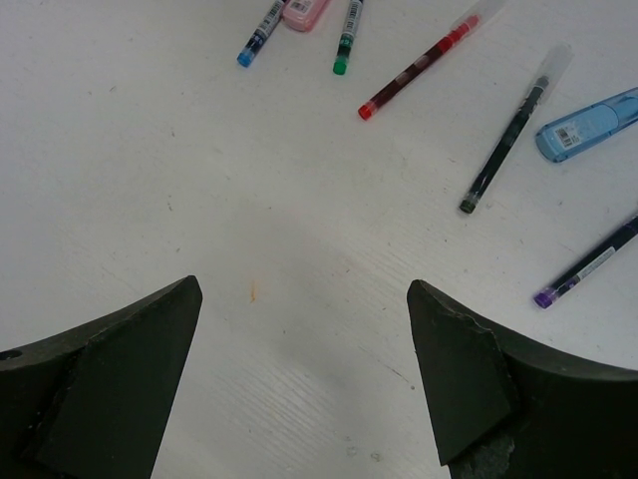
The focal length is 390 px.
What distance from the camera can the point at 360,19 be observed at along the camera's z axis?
29.9 cm

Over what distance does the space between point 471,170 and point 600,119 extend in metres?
0.089

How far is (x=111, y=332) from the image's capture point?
0.090m

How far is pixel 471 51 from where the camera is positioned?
0.287 m

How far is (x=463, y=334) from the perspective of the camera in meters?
0.095

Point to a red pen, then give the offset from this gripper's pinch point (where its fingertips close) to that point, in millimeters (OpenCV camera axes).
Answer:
[419,65], offset (78, -146, 131)

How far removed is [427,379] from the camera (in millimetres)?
126

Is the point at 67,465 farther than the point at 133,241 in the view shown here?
No

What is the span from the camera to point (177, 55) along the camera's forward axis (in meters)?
0.308

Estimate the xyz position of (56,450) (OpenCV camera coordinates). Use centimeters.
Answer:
(-4.8, 3.8, 7.1)

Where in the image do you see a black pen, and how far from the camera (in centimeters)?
[508,140], 26.5 centimeters

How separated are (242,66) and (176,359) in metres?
0.247

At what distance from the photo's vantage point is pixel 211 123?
0.294 meters

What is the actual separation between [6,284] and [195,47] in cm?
23.0

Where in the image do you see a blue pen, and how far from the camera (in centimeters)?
(257, 34), 29.6 centimeters

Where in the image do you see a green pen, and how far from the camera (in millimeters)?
(346, 41), 288 millimeters

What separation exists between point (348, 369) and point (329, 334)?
0.025 m

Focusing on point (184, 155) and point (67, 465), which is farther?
point (184, 155)

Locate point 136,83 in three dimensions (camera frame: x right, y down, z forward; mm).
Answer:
(-145, -128, 306)

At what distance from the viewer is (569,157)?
0.852ft

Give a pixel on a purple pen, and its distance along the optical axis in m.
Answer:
(588,263), 0.245 m

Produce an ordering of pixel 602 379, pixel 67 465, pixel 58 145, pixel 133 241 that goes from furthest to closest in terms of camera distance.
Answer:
pixel 58 145 → pixel 133 241 → pixel 67 465 → pixel 602 379
